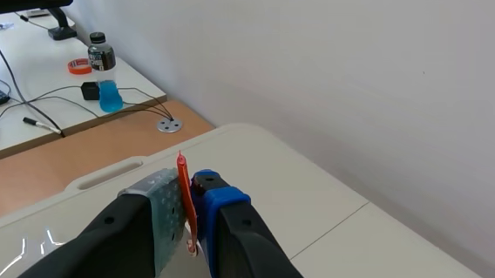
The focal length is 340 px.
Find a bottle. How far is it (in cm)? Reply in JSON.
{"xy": [100, 52], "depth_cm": 90.3}
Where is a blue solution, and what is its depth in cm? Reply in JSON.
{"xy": [110, 98], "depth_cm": 101.4}
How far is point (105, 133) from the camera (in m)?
0.95
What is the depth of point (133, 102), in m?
1.06
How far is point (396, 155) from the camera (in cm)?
57.2
